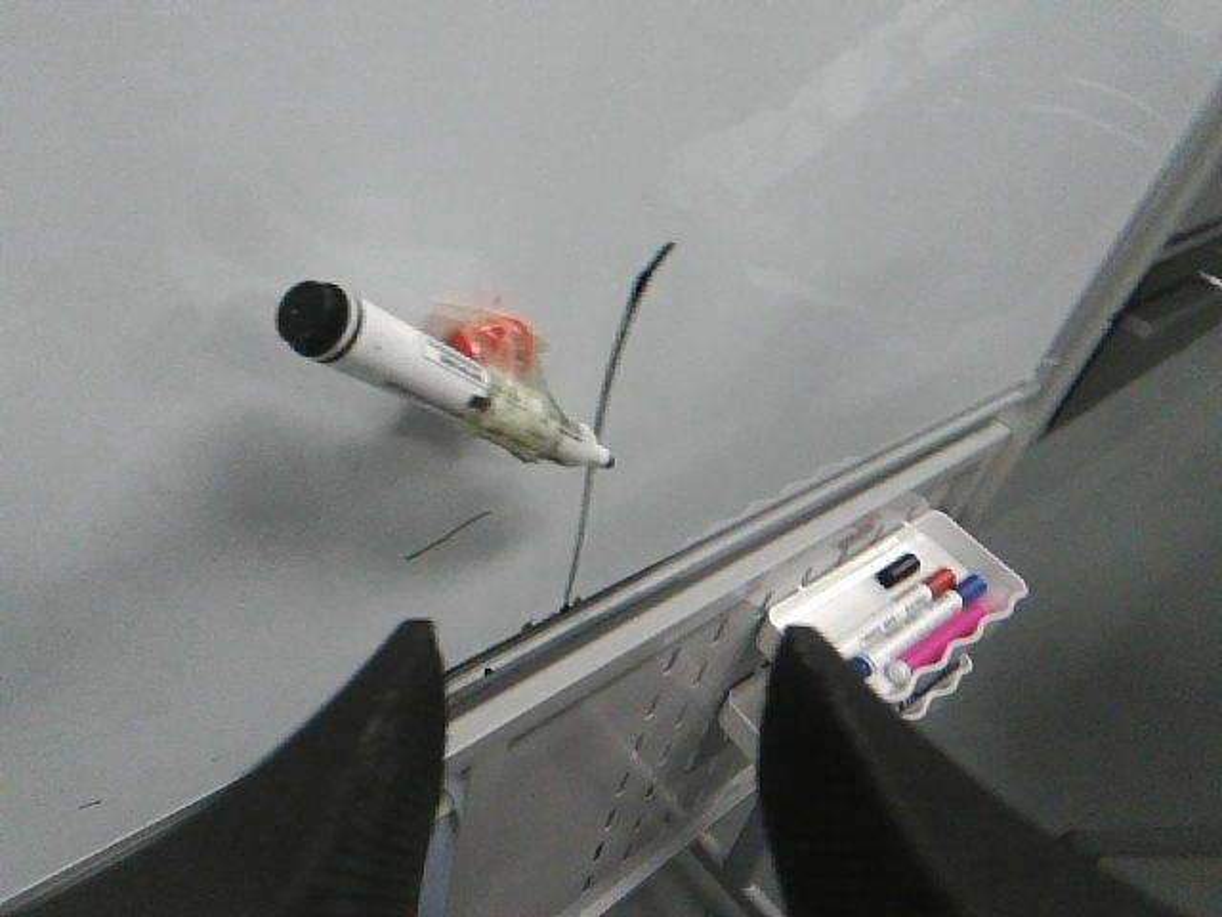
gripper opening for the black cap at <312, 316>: 1.3 centimetres.
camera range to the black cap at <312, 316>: 17.9 centimetres.
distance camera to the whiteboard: 34.2 centimetres.
